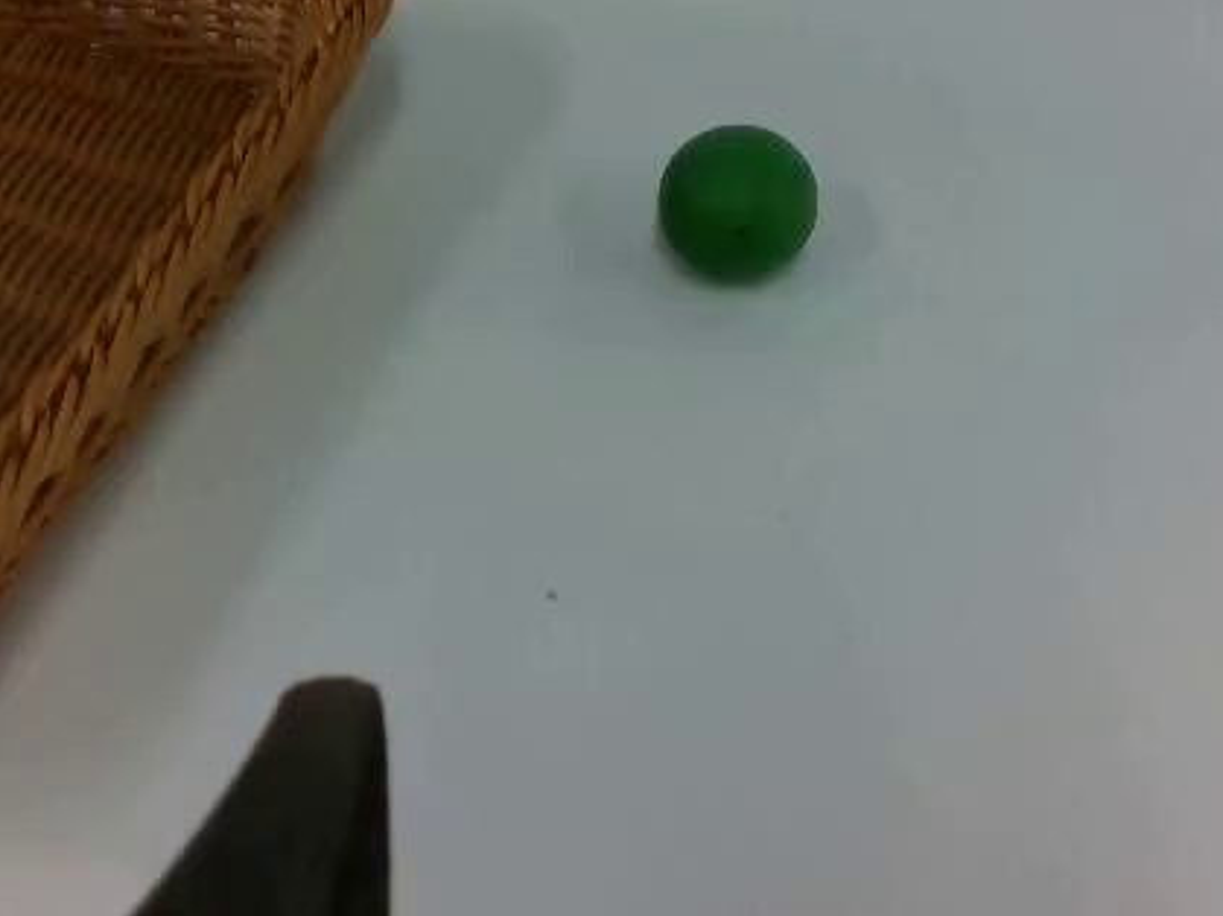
| the small green ball aperture needed | 4.3 cm |
| Distance (the small green ball located at (737,202), the basket located at (232,158)) | 13.5 cm |
| camera-to-basket distance | 46.0 cm |
